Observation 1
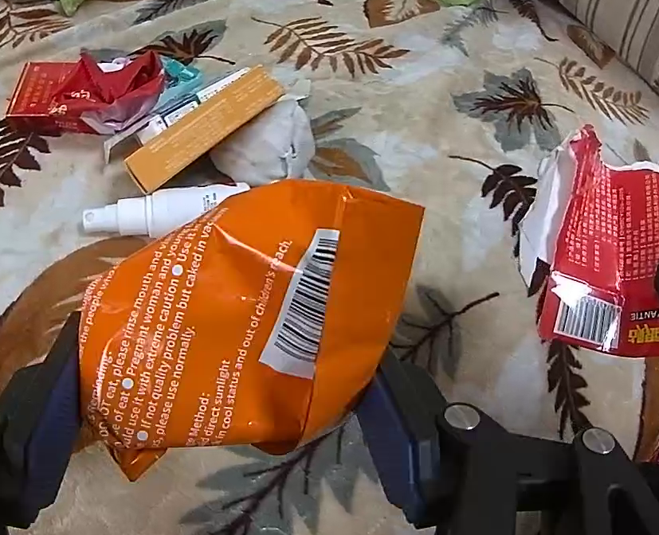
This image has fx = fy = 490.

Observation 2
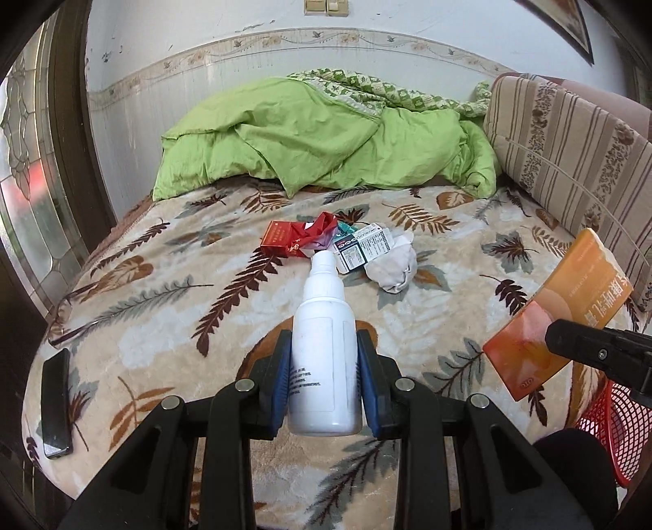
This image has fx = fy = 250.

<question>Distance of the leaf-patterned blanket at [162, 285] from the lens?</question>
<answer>roughly 33.2 cm</answer>
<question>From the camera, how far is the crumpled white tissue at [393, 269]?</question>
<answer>roughly 31.0 cm</answer>
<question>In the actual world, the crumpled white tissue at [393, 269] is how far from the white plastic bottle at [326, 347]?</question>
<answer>roughly 23.1 cm</answer>
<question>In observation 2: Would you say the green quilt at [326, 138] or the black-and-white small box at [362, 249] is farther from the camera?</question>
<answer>the green quilt</answer>
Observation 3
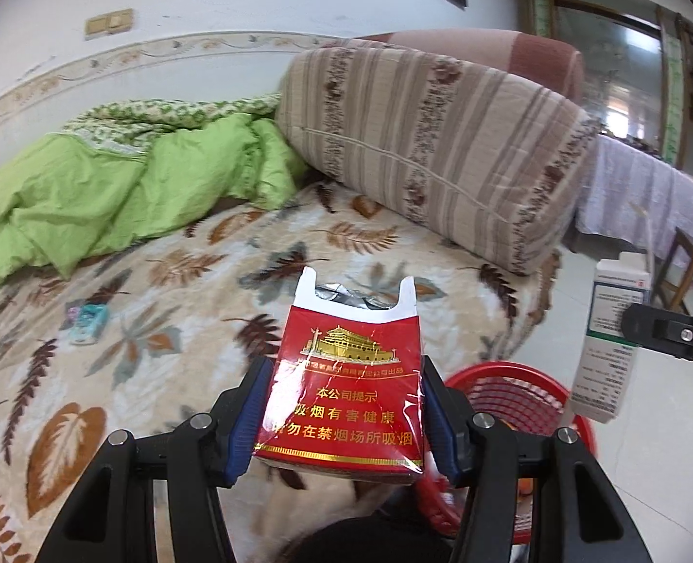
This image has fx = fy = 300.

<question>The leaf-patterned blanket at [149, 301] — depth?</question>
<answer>roughly 41.1 cm</answer>
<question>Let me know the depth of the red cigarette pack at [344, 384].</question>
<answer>roughly 10.1 cm</answer>
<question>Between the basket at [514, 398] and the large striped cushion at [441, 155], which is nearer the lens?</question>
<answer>the basket</answer>
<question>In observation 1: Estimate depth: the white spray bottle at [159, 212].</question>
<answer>roughly 26.3 cm</answer>
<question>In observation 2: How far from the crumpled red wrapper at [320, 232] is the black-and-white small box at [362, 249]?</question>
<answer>roughly 6.3 cm</answer>
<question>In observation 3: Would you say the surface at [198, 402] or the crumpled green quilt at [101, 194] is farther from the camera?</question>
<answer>the crumpled green quilt at [101, 194]</answer>
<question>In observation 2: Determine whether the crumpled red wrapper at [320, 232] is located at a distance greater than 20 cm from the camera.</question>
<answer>yes</answer>
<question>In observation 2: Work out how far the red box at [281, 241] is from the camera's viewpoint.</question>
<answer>roughly 37.6 cm</answer>
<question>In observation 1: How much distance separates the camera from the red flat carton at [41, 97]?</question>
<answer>roughly 30.2 cm</answer>
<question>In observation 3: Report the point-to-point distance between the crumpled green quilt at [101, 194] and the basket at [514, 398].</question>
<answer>roughly 87.7 cm</answer>
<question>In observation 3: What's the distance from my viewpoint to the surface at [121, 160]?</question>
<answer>roughly 53.7 cm</answer>
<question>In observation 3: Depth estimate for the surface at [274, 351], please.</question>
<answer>roughly 33.6 cm</answer>
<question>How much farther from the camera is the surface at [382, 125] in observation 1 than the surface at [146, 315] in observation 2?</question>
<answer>11.5 cm</answer>
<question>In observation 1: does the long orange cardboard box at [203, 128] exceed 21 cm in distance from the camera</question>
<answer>yes</answer>
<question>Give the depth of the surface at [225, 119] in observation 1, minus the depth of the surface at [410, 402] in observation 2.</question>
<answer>20.2 cm</answer>
